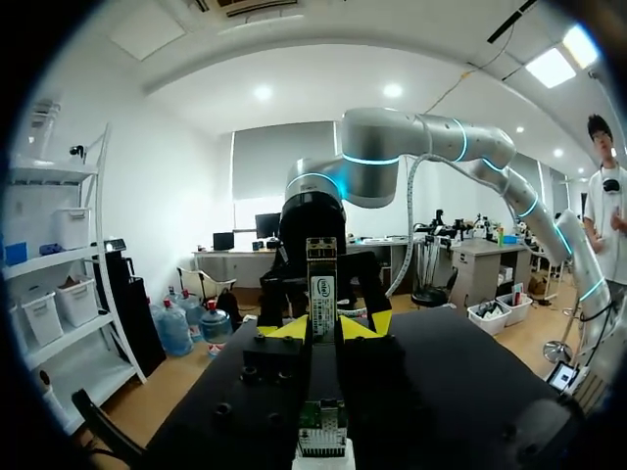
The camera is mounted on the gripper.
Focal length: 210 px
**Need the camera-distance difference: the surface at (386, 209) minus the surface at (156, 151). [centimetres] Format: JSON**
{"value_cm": 131}

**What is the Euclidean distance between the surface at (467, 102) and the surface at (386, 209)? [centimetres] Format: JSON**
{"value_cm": 202}

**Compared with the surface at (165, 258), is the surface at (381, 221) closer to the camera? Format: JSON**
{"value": false}

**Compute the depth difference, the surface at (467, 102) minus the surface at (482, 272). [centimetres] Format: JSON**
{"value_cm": 25}

